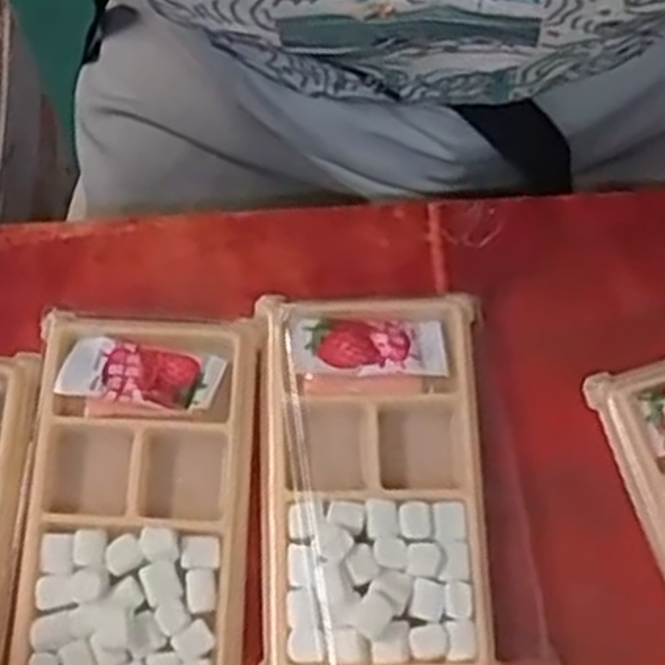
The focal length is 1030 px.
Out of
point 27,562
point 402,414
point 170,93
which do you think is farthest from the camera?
point 170,93

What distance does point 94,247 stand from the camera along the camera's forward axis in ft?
1.283

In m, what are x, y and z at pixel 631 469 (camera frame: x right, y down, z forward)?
(0.106, 0.048, 0.374)

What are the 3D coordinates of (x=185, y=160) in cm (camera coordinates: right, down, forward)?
(-7.5, -8.7, 51.6)

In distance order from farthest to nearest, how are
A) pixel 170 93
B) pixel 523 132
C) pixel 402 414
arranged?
pixel 170 93, pixel 523 132, pixel 402 414

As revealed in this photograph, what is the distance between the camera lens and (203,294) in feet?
1.273

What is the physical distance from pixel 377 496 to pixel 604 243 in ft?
0.440

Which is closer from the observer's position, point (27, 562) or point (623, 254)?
point (27, 562)

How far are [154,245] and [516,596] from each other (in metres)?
0.184

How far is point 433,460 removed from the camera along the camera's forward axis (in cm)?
37.5

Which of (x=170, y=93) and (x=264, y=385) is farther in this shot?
(x=170, y=93)

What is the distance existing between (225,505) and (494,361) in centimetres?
11.4

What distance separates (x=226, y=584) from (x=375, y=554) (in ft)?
0.169

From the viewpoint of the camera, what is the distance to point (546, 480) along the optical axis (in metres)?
0.377

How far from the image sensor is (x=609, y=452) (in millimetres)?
381

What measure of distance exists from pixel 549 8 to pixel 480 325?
0.122 metres

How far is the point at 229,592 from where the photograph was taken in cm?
35.1

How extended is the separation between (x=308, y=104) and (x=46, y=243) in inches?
5.35

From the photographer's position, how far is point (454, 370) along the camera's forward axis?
0.376 meters

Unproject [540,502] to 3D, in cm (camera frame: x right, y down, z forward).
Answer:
(7.4, 6.0, 37.4)

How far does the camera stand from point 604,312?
395 millimetres

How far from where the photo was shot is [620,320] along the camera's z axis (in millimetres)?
393
